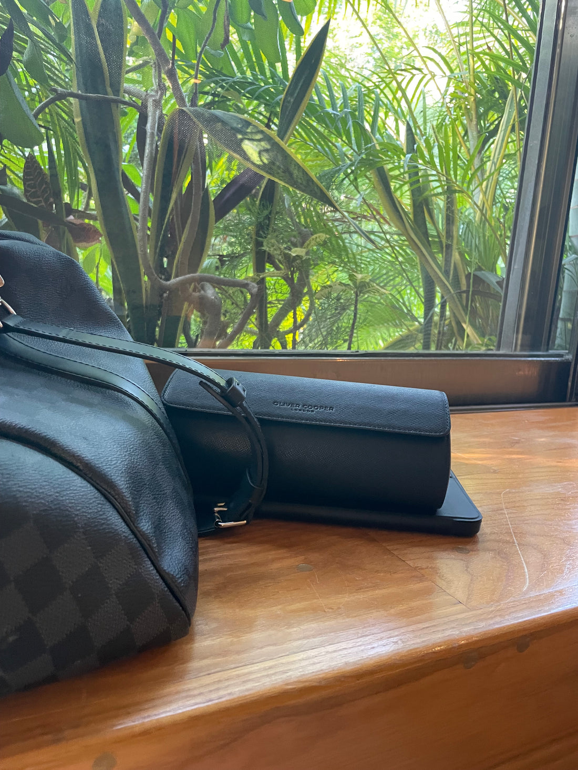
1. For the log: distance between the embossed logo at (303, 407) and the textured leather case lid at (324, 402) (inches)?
~0.6 inches
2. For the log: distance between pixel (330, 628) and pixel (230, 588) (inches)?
~2.3 inches
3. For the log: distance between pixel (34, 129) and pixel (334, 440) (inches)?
~14.9 inches
